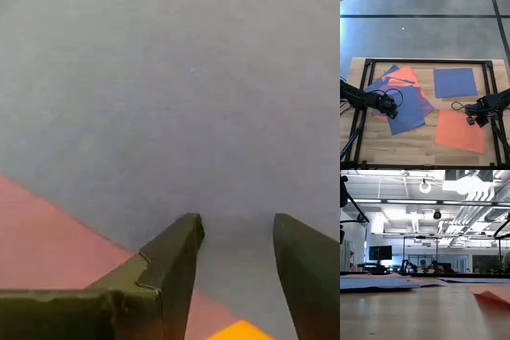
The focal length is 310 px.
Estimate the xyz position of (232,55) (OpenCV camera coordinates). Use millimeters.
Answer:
(20, -36, 95)

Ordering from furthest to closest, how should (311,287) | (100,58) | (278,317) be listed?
(278,317) > (100,58) > (311,287)

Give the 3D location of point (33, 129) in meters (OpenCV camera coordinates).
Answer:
(-0.042, -0.013, 0.100)

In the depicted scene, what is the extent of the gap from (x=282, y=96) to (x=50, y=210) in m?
0.086

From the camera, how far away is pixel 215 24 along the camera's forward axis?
93 millimetres

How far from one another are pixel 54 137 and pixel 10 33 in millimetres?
32

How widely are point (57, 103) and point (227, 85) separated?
0.176 feet

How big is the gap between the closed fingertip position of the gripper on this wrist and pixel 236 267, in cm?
1.7

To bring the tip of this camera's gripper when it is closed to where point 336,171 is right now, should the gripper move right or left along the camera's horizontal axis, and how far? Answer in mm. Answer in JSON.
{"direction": "right", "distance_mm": 38}

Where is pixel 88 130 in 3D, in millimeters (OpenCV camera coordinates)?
(-26, -12, 100)

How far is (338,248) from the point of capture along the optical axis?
7.1 cm

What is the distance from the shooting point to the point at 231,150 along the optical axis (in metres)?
0.102

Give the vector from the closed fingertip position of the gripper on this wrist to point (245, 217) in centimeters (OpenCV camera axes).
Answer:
(0.5, -0.3, 0.0)

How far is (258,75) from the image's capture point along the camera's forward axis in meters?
0.097

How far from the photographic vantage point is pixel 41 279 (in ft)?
0.367

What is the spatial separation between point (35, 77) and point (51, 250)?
0.057 metres

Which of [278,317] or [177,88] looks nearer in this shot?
[177,88]

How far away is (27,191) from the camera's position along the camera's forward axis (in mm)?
105

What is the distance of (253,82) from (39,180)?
0.250 ft

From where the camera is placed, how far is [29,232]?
10.8cm

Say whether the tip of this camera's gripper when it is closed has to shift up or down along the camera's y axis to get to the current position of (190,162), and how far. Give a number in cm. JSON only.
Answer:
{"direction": "up", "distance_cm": 2.3}

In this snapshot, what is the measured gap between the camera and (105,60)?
0.095 meters

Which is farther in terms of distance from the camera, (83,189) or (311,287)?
(83,189)

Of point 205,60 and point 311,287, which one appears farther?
point 205,60

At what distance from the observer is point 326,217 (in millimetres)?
108

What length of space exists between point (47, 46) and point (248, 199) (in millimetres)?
80

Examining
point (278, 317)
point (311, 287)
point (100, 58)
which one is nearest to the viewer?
point (311, 287)
